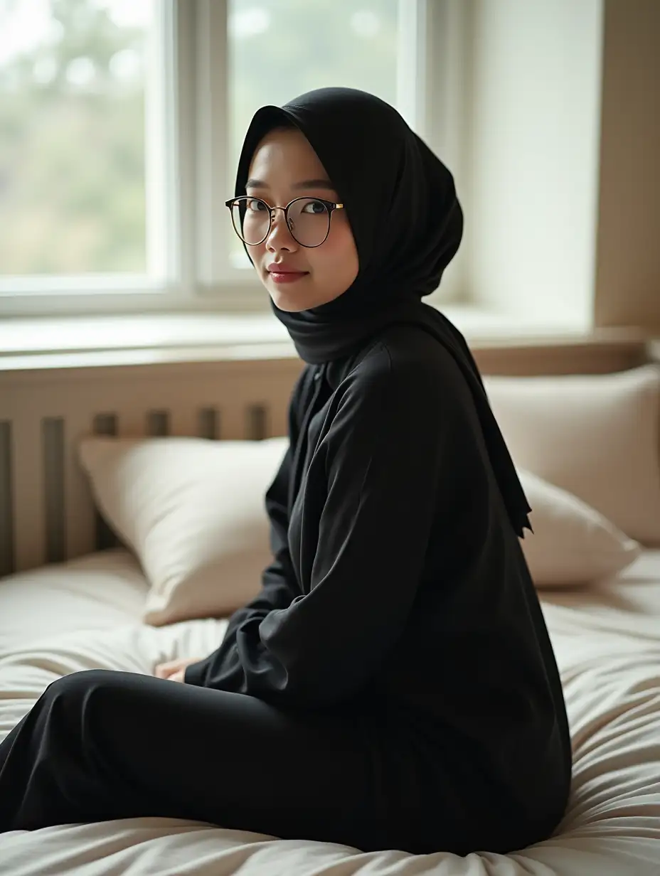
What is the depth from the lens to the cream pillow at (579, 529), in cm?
185.9
